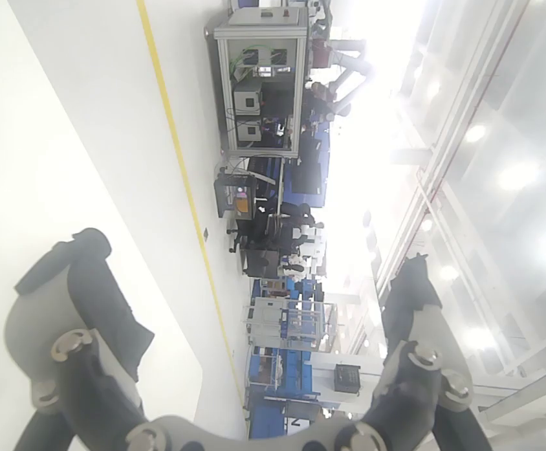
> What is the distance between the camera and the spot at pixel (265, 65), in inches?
Close to 120.8 inches.
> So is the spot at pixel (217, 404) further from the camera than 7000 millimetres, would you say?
No
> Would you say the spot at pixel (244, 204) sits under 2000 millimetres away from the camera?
No
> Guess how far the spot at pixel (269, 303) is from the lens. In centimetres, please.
It's about 550.5 centimetres away.
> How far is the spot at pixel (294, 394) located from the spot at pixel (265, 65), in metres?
Approximately 5.183 metres.
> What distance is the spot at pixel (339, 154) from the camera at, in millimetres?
Roughly 6445 millimetres.
